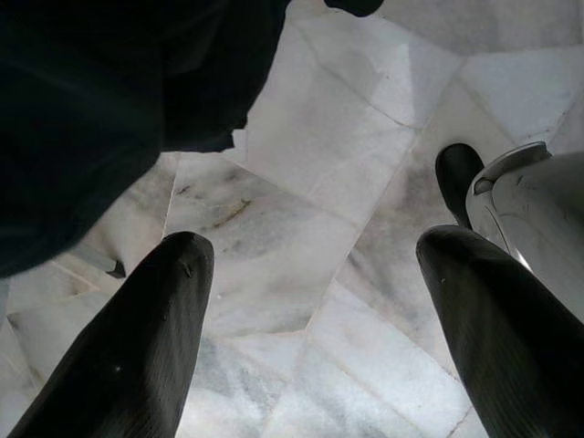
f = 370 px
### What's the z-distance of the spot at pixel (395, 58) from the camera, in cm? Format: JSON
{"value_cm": 57.9}

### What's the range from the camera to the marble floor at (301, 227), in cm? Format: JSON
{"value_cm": 64.8}

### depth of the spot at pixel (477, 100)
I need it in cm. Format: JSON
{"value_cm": 56.8}

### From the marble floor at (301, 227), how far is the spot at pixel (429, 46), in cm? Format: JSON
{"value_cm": 34.8}

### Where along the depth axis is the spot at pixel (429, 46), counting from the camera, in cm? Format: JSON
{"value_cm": 56.8}

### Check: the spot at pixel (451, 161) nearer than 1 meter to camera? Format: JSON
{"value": true}

